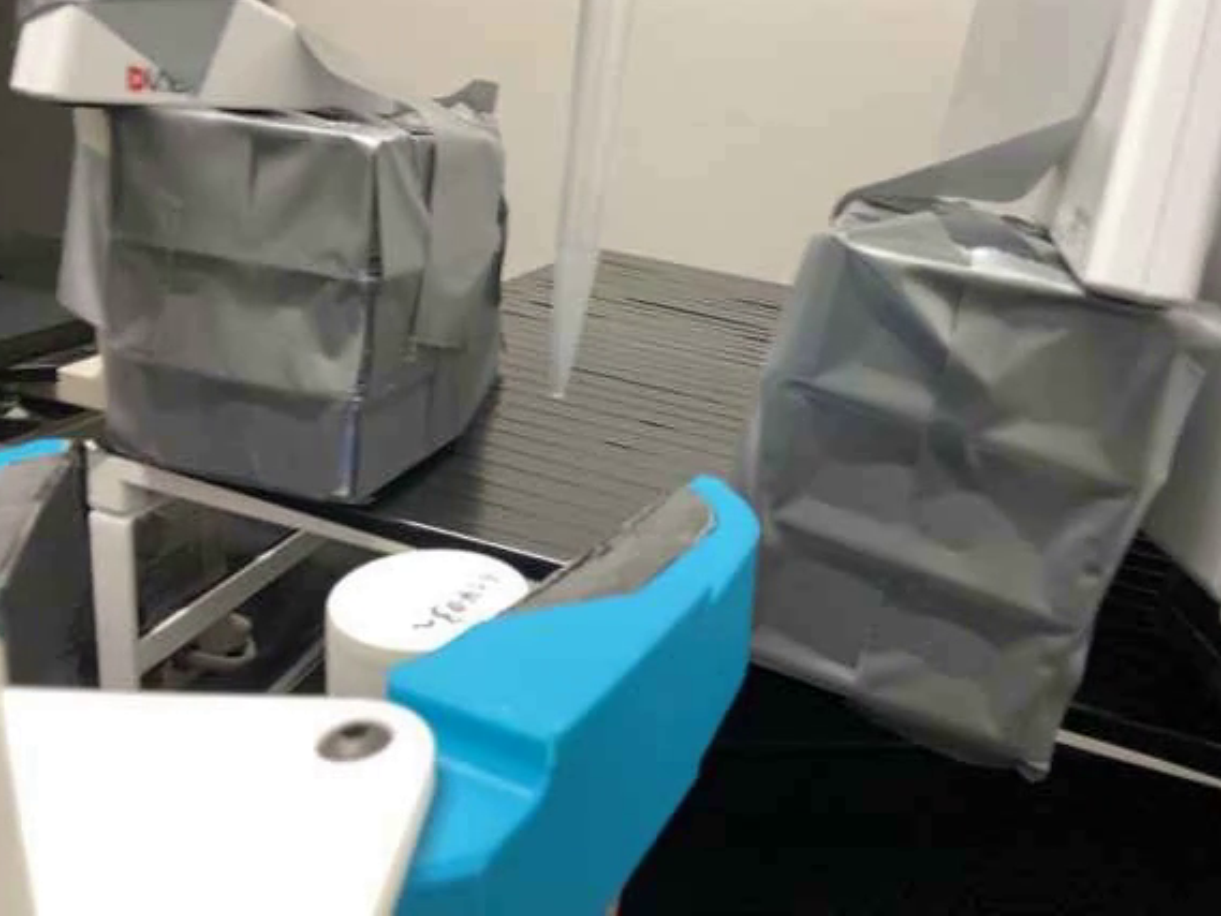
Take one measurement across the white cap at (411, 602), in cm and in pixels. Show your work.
Actual size ≈ 3.7 cm
Opposite edges: (324, 663), (481, 554)
Apparent size = √((481 - 324)² + (663 - 554)²) = 191 px
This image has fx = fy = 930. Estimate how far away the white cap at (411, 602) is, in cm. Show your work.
Distance = focal length · actual size / apparent size = 930 · 3.7 / 191 = 18.0 cm
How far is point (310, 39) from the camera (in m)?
0.316
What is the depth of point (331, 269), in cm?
26.7
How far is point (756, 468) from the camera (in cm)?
22.5
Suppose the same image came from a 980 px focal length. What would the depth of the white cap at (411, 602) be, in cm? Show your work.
Distance = focal length · actual size / apparent size = 980 · 3.7 / 191 = 19.0 cm
